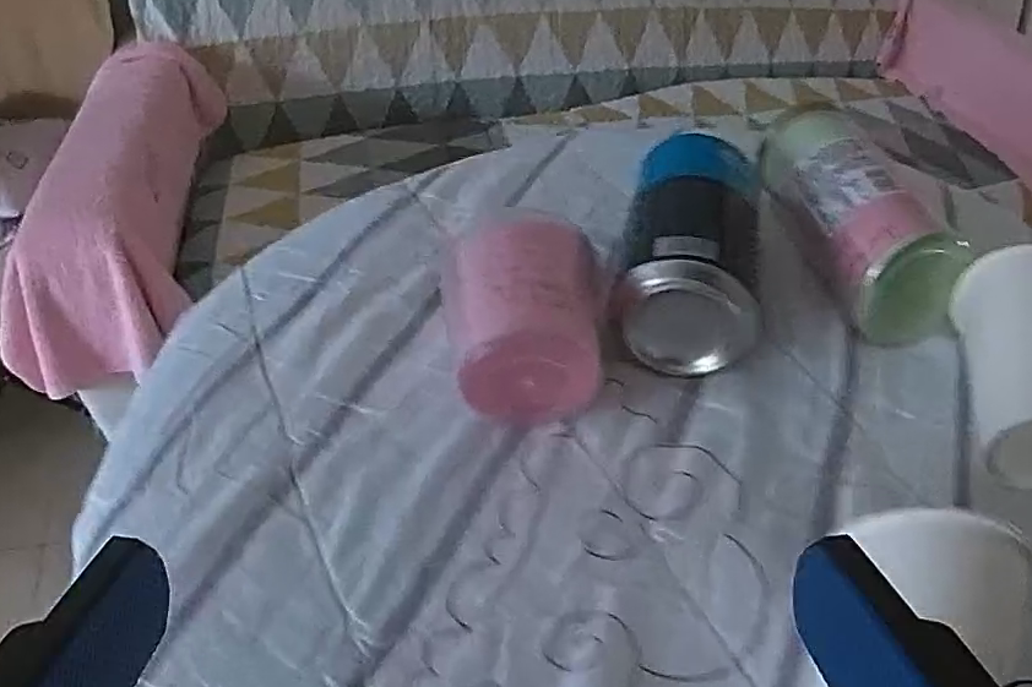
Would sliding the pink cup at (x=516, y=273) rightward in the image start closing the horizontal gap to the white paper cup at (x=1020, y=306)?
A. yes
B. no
A. yes
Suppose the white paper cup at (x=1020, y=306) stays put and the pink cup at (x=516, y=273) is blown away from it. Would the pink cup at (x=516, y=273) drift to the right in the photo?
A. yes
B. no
B. no
